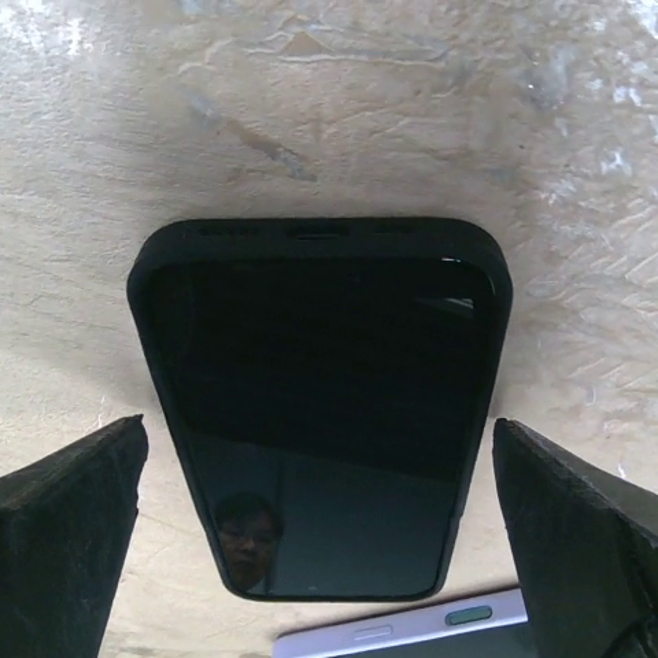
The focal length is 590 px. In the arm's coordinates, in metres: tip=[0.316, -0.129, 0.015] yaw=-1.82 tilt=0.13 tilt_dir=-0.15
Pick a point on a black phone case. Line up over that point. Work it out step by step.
Black phone case: at (193, 240)
Going straight down, the gripper lands at: (318, 430)
Gap right in the picture ≈ -0.022 m
Gap up in the picture ≈ 0.055 m
Picture right, in the arm's axes = (cos(yaw), sin(yaw)) = (cos(-1.82), sin(-1.82)) = (-0.247, -0.969)
Picture up, in the arm's axes = (-sin(yaw), cos(yaw)) = (0.969, -0.247)
Move = gap right · picture right + gap up · picture up = -0.022 · (-0.247, -0.969) + 0.055 · (0.969, -0.247) = (0.059, 0.008) m
Goal = tip + move = (0.316, -0.129) + (0.059, 0.008) = (0.375, -0.121) m
Distance to move = √(0.059² + 0.008²) = 0.060 m
Lined up to begin with (within 0.02 m)? 0.060 ≥ 0.02, so no
